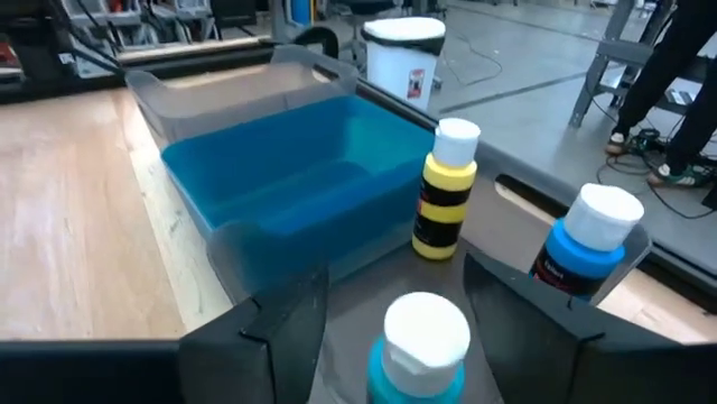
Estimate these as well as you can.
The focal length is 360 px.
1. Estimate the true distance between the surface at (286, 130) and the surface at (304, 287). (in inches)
They're about 10.6 in apart.
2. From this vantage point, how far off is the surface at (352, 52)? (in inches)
Maybe 131.9 in.
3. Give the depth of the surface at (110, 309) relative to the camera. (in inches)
It's about 9.2 in away.
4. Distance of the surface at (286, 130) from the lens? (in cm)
About 33.0 cm from the camera.
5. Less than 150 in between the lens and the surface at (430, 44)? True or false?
True.
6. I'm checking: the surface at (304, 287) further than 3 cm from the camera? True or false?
True.
